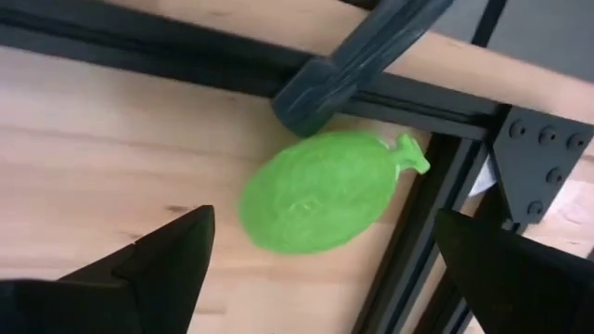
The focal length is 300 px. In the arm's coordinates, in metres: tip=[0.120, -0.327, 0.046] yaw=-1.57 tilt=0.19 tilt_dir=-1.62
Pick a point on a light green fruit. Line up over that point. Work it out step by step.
Light green fruit: at (316, 190)
Spot straight below the gripper: (317, 206)
Offset right in the image: about 0.000 m
Offset up in the image: about 0.006 m
Image right, in the arm's axes = (cos(yaw), sin(yaw)) = (cos(-1.57), sin(-1.57)) = (0.001, -1.000)
Image up, in the arm's axes = (-sin(yaw), cos(yaw)) = (1.000, 0.001)
Move = offset right * image right + offset up * image up = 0.000 * (0.001, -1.000) + 0.006 * (1.000, 0.001) = (0.006, 0.000) m
New position = tip + move = (0.120, -0.327) + (0.006, 0.000) = (0.126, -0.327) m
Distance to move = sqrt(0.006^2 + 0.000^2) = 0.006 m
Lined up before the move (within 0.02 m)? 0.006 < 0.02, so yes
